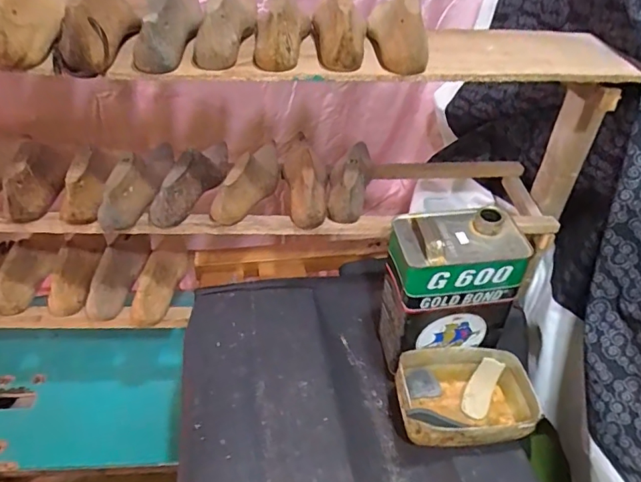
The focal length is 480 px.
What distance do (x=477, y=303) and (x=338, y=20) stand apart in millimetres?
409

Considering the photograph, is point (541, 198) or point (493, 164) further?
point (493, 164)

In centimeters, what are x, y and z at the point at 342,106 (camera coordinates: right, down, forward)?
(5.4, -32.3, 116.6)

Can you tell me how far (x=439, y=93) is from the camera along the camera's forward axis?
45.12 inches

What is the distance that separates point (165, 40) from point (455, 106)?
711 millimetres

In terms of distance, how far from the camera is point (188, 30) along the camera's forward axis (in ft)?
2.077

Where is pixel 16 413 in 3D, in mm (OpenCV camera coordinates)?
(-620, 350, 985)

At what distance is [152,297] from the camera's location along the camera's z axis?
84.4 centimetres

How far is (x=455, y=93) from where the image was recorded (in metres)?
1.116

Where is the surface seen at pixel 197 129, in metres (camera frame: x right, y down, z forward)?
(-0.290, -0.263, 1.145)

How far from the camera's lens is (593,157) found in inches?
30.91

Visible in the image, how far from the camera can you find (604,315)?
2.417ft

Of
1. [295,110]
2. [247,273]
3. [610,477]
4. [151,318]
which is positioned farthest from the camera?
[295,110]

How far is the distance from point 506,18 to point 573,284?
0.580 meters

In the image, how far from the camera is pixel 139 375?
105.8 cm

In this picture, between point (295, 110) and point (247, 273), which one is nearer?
point (247, 273)

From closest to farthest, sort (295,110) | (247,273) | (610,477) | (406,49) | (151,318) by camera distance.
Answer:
(406,49), (610,477), (151,318), (247,273), (295,110)

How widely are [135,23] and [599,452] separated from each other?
2.952 ft

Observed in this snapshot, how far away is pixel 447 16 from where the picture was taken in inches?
45.33

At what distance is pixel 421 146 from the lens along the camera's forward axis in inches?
49.66

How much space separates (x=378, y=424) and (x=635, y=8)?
2.239 feet

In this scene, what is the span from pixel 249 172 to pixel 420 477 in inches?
20.30
